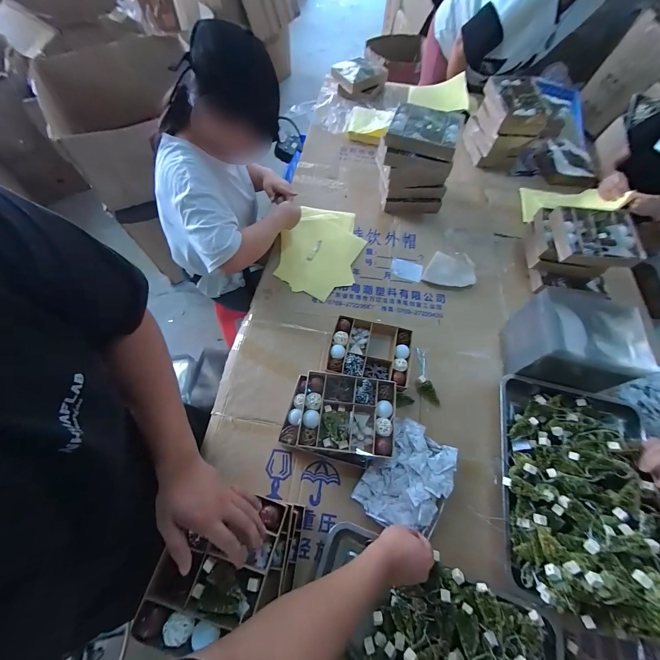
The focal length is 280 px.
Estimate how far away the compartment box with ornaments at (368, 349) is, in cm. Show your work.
Endpoints: (330, 343), (409, 361)
True span: about 21.6 cm
Apparent span = sqrt((409 - 330)^2 + (361 - 343)^2) = 81 px
Depth = focal length * true span / apparent span = 280 * 21.6 / 81 = 74.7 cm
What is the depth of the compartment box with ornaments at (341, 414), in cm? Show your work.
Endpoints: (302, 408), (394, 420)
True span: about 21.0 cm
Apparent span = sqrt((394 - 302)^2 + (420 - 408)^2) = 93 px
Depth = focal length * true span / apparent span = 280 * 21.0 / 93 = 63.2 cm
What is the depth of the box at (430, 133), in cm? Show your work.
Endpoints: (390, 122), (460, 138)
True span: about 21.3 cm
Apparent span = sqrt((460 - 390)^2 + (138 - 122)^2) = 72 px
Depth = focal length * true span / apparent span = 280 * 21.3 / 72 = 82.8 cm
